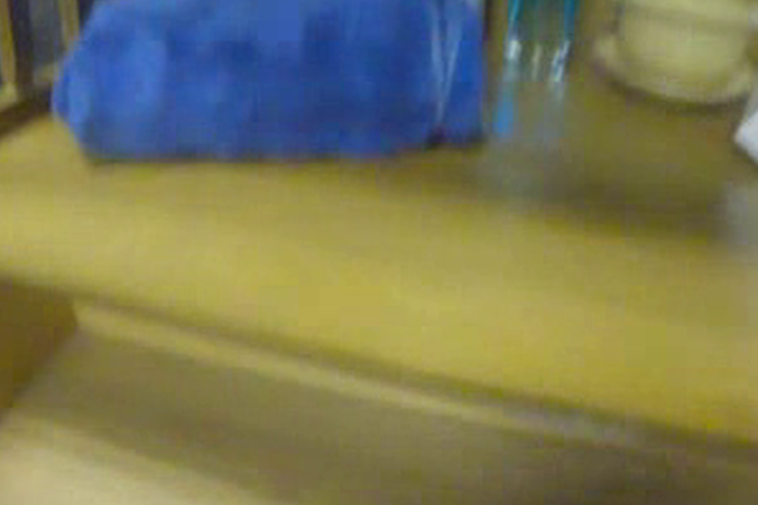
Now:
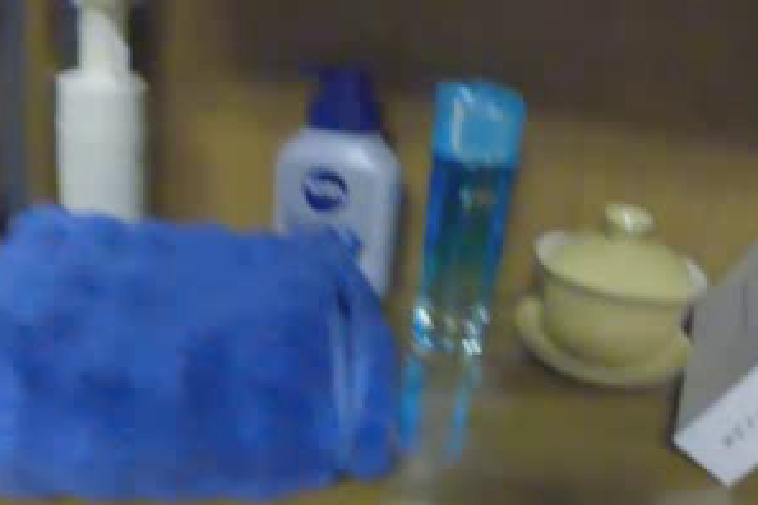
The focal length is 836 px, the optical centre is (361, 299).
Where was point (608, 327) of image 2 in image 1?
[680, 55]
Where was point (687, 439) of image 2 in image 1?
[748, 133]
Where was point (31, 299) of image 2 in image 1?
[174, 4]
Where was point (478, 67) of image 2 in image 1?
out of view
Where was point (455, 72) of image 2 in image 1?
out of view
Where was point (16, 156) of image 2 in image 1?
out of view
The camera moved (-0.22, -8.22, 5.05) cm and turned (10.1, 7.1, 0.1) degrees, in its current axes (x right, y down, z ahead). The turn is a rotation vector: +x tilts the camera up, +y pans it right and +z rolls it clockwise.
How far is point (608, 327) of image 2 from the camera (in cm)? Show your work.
In image 1: (680, 55)
Lens distortion: too large to triangulate
Depth ~ 34.7 cm
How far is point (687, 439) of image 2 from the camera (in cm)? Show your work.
In image 1: (748, 133)
Lens distortion: too large to triangulate
Depth ~ 30.5 cm
